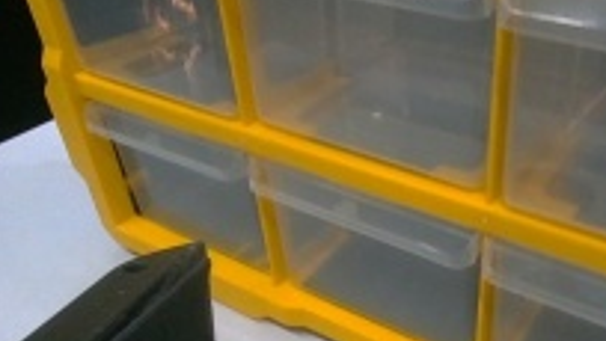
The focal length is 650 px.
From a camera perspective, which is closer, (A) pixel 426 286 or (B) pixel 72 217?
(A) pixel 426 286

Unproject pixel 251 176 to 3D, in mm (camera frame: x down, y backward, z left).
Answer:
(3, -306, 22)

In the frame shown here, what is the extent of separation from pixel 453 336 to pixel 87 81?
22.8 cm

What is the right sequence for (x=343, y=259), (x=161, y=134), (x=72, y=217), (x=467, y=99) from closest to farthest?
(x=467, y=99) < (x=343, y=259) < (x=161, y=134) < (x=72, y=217)

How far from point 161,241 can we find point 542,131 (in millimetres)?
256

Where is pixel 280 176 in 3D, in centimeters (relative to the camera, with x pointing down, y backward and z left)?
(0.3, -29.5, 0.9)

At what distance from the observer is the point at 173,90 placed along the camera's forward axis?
32.3 centimetres

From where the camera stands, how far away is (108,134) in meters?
0.366

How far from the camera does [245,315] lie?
0.367 metres

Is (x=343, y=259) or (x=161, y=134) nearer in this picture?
(x=343, y=259)

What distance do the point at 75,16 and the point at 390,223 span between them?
0.193 m

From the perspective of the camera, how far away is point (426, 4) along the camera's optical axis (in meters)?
0.201

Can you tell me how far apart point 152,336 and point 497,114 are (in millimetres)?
160

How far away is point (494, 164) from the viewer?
221mm

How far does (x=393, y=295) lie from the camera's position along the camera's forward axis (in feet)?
0.970

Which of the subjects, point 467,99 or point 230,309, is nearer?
point 467,99

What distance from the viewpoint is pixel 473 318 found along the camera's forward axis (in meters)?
0.266

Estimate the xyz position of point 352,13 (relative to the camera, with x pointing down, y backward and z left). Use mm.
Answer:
(-55, -236, -18)

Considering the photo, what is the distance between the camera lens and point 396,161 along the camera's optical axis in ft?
0.835

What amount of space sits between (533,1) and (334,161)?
114 millimetres

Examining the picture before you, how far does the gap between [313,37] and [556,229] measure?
0.116 metres

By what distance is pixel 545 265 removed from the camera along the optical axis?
220mm

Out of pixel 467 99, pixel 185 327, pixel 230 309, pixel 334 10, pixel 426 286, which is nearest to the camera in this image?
pixel 185 327
